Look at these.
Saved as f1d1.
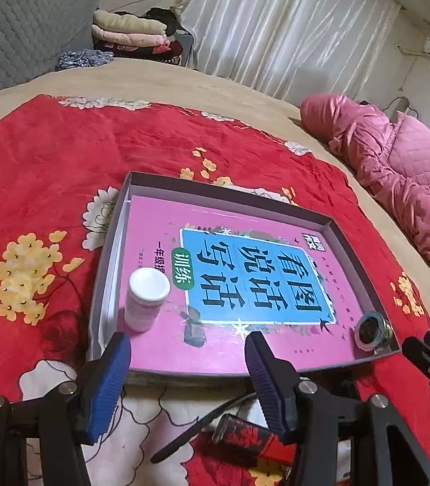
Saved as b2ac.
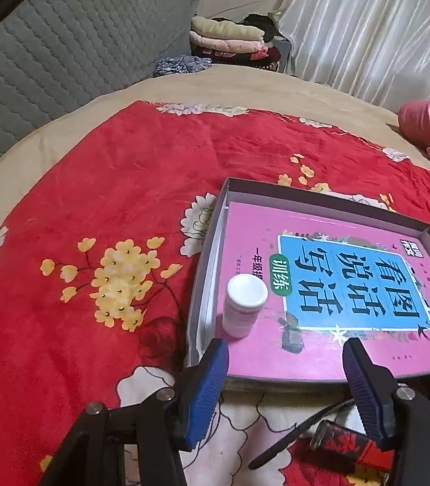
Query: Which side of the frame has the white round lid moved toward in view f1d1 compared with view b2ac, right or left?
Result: left
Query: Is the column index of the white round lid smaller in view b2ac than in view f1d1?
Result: no
